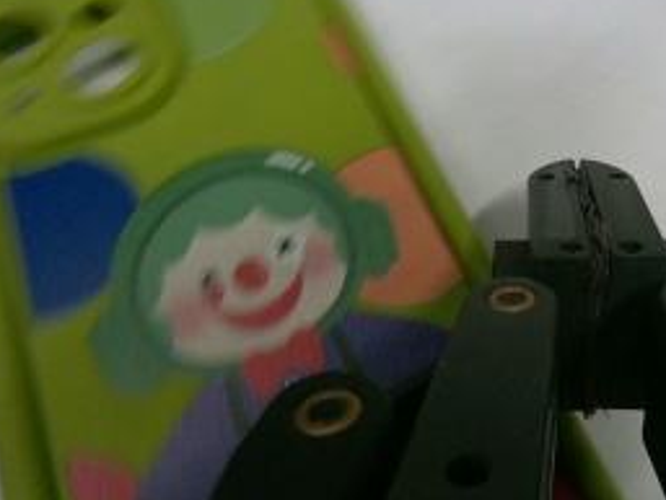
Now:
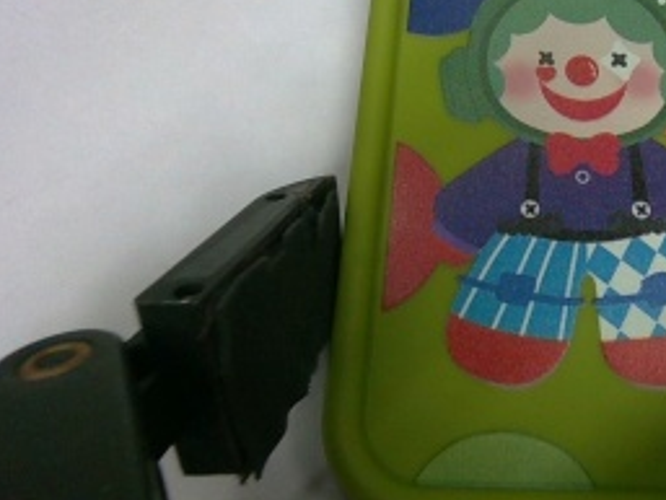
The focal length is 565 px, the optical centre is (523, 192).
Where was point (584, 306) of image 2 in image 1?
out of view
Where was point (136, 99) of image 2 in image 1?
out of view
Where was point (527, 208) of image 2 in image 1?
moved
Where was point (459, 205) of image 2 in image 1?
moved
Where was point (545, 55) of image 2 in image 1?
moved
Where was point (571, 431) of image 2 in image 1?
out of view
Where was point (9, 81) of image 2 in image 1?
out of view
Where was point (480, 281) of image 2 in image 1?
out of view
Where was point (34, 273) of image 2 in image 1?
out of view
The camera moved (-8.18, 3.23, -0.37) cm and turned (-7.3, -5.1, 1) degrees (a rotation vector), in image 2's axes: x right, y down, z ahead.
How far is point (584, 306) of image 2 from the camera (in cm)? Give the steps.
Same point in image 1: out of view, so can't triangulate
Depth by eye ≈ 8.1 cm
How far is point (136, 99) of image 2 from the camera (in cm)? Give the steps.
Same point in image 1: out of view, so can't triangulate
Depth by eye ≈ 10.9 cm
